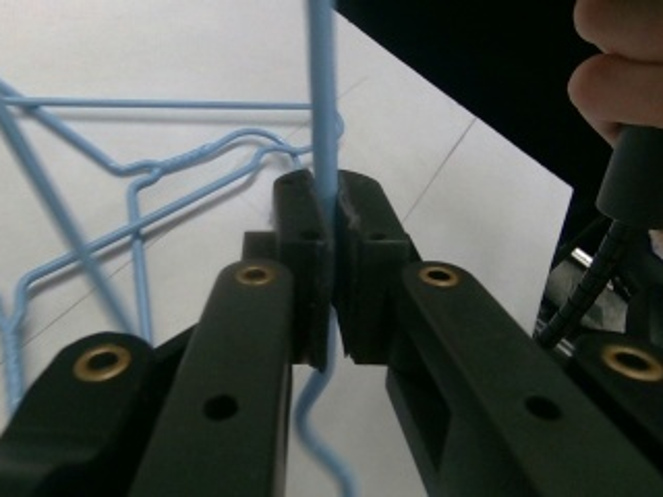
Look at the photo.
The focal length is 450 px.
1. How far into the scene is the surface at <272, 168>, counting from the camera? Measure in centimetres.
I'd say 27.0cm.
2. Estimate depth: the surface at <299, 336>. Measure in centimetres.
The surface at <299, 336> sits about 9.2cm away.
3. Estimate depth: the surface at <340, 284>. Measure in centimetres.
9.6cm or so.
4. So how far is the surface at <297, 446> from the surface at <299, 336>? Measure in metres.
The distance is about 0.118m.
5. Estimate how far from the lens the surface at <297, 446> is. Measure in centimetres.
Looks like 19.0cm.
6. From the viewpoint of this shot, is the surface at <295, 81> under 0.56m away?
yep
